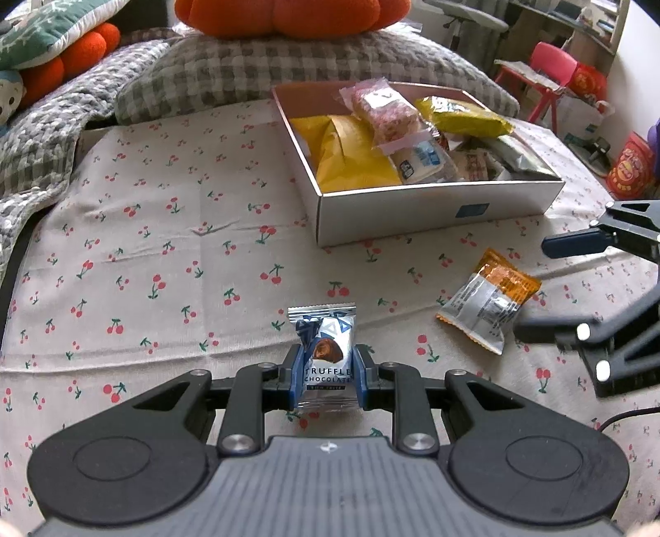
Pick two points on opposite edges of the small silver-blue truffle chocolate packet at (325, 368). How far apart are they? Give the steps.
Actual size ≈ 5.6 cm
Edges: (321, 304), (328, 410)
Apparent size = √((328 - 321)² + (410 - 304)²) = 106 px
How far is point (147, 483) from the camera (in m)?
0.042
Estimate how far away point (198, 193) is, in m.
0.237
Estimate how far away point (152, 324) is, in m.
0.171
